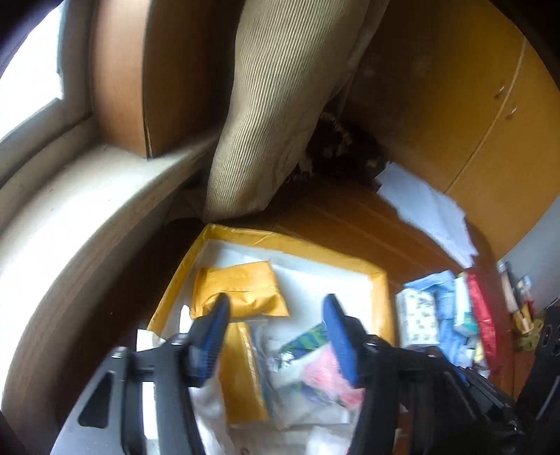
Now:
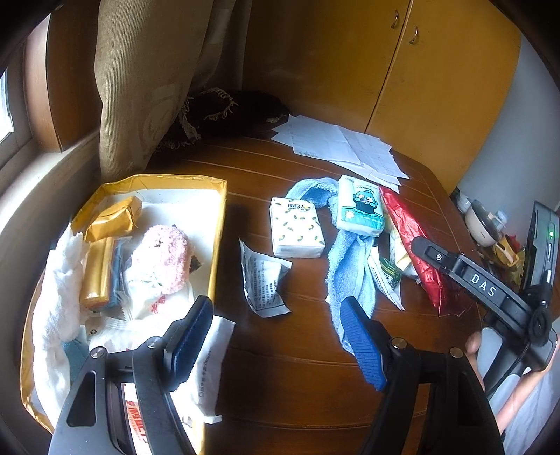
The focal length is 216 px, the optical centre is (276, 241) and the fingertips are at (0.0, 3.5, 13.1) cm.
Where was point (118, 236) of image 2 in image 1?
[251, 319]
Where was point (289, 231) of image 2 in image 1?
[420, 329]
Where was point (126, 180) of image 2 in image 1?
[256, 233]
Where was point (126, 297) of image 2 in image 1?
[282, 410]
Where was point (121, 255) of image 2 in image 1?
[260, 348]
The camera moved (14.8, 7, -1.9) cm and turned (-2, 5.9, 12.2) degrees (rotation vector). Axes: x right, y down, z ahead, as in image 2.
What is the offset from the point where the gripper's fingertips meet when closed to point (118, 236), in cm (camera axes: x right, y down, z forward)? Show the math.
In image 1: (251, 319)
Lens distortion: too large to triangulate
Estimated depth ≈ 19.0 cm
Right of the camera ≈ -17.3 cm
Down from the camera ≈ -0.6 cm
Offset = (right, down, depth) − fingertips = (-17.3, -0.6, 19.0) − (0.0, 3.5, 13.1) = (-17.3, -4.1, 5.9) cm
Is that point where the fingertips would close? no
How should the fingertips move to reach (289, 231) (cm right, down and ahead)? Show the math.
In image 1: (420, 329)
Lens distortion: too large to triangulate
Estimated depth ≈ 23.3 cm
Right of the camera = (x − centre x) × depth ÷ focal length = (289 − 276) × 23.3 ÷ 216 = 1.4 cm
Down from the camera = (y − centre y) × depth ÷ focal length = (231 − 241) × 23.3 ÷ 216 = -1.1 cm
Offset = (right, down, depth) − fingertips = (1.4, -1.1, 23.3) − (0.0, 3.5, 13.1) = (1.4, -4.6, 10.2) cm
Is that point where the fingertips would close? no
